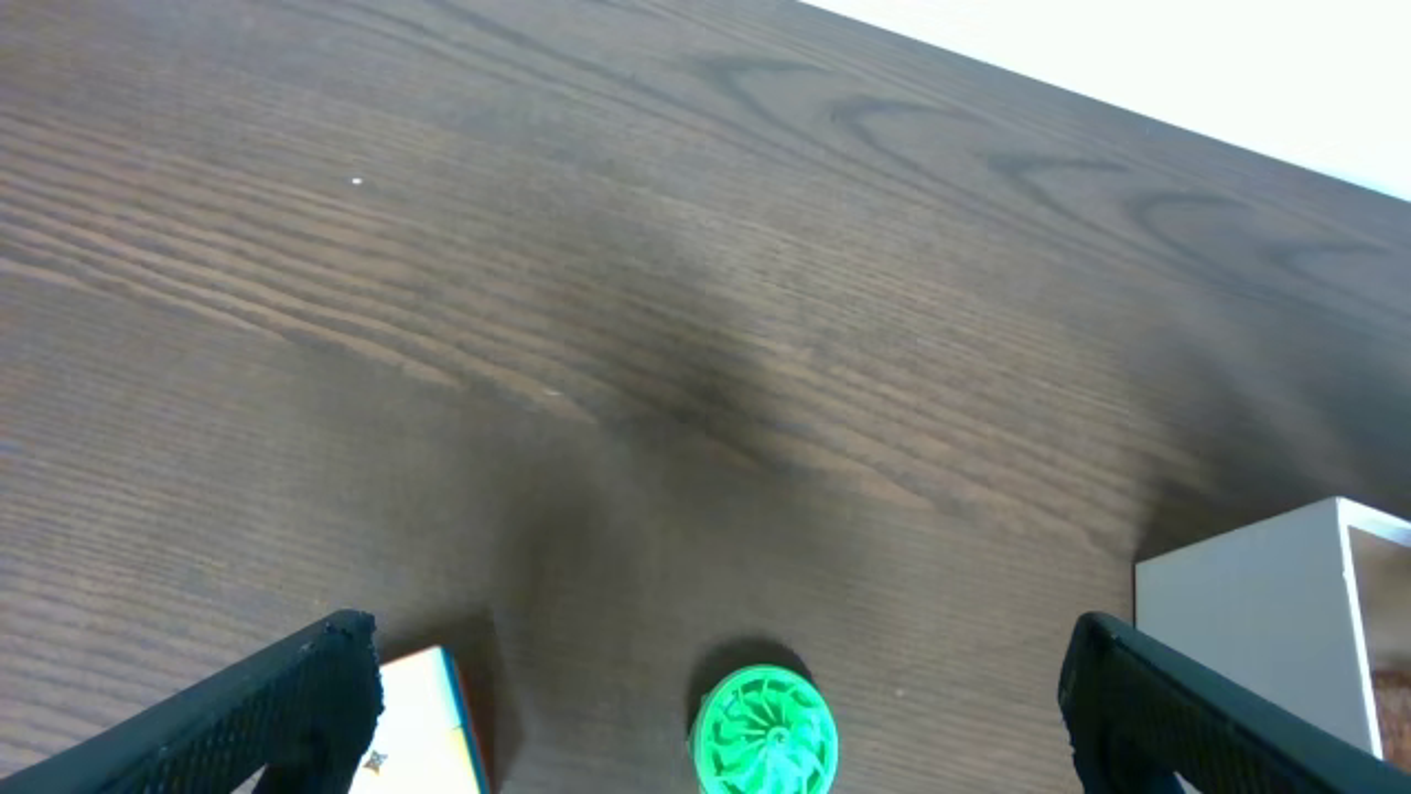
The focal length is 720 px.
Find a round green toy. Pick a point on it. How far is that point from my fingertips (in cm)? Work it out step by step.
Where the fingertips would meet: at (705, 651), depth ≈ 9.5 cm
Round green toy: at (766, 731), depth ≈ 25.1 cm
Forward = object depth - fingertip depth = 25.1 - 9.5 = 15.6 cm
Right of the fingertips ≈ 2.0 cm
Down from the fingertips ≈ 8.3 cm
Straight-line distance = √(forward² + right² + down²) = √(15.6² + 2.0² + 8.3²) = 17.8 cm
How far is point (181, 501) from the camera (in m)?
0.268
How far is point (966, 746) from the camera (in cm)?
28.9
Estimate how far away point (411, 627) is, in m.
0.266
